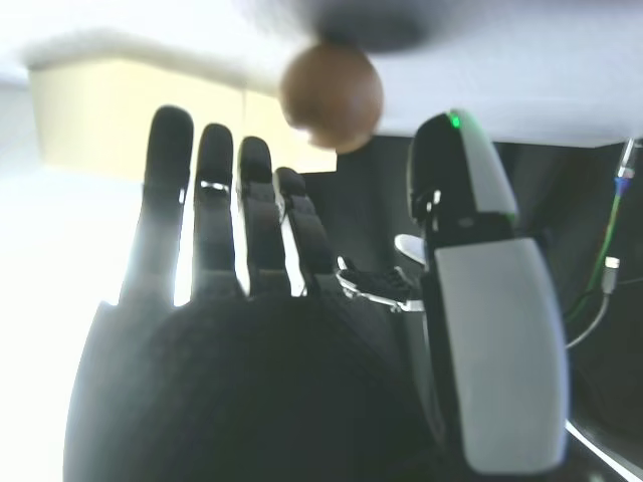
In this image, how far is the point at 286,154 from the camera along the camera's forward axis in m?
0.270

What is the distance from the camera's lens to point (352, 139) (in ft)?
0.403

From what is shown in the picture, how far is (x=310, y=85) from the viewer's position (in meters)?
0.111

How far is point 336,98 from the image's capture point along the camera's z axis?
11.2 centimetres
